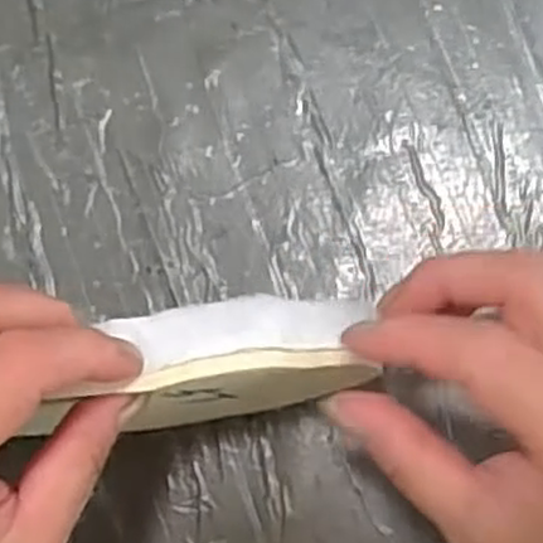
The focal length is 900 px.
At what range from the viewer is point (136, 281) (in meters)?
0.38

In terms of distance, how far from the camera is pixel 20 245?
1.270 ft

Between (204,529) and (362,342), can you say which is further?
(204,529)

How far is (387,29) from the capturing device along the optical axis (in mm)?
379

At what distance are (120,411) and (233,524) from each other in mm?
98

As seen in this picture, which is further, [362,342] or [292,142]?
[292,142]

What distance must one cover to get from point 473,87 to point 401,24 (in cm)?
4.1

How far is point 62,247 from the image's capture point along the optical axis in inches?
15.14

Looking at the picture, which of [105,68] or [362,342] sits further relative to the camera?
[105,68]

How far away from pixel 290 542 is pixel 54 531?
0.12 meters

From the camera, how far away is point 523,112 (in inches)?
14.37

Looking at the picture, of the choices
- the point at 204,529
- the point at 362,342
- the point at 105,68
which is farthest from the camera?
the point at 105,68

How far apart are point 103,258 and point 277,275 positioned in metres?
0.07

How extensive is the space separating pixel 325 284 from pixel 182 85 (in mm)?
105

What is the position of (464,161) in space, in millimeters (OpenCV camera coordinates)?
(79, -45, 367)

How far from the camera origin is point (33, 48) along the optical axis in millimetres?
401

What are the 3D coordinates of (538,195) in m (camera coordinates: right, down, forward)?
(0.108, -0.031, 0.360)

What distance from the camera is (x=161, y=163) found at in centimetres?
38.5

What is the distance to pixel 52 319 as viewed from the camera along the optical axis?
27.1cm

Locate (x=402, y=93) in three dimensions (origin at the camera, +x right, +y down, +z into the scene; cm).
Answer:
(5.5, -7.4, 37.5)

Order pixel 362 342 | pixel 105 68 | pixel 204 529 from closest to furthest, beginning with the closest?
pixel 362 342
pixel 204 529
pixel 105 68

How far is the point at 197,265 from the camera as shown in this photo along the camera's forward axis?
14.83 inches

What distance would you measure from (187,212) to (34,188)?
6.6 centimetres
